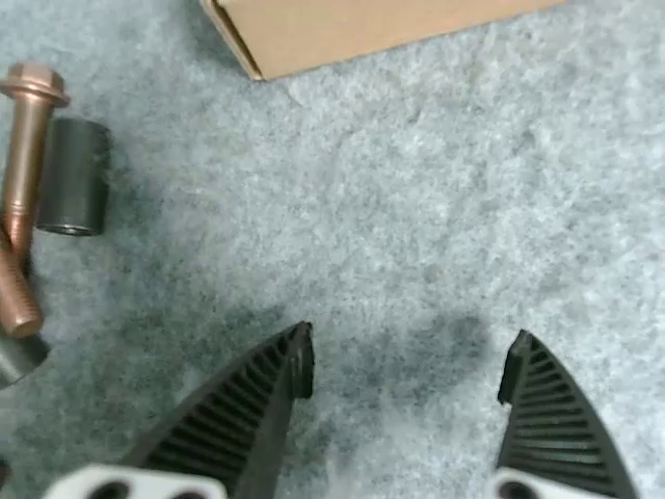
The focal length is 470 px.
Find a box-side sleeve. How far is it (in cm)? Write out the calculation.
Location: (74, 176)
Opposite edges: (68, 233), (83, 120)
Size in the image = sqrt((83 - 68)^2 + (233 - 120)^2) = 114 px
Real size: about 3.5 cm
Distance from the camera = focal length * real size / size in the image = 470 * 3.5 / 114 = 14.4 cm
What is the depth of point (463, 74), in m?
0.14
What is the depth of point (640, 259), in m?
0.13
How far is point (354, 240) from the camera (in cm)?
14.0
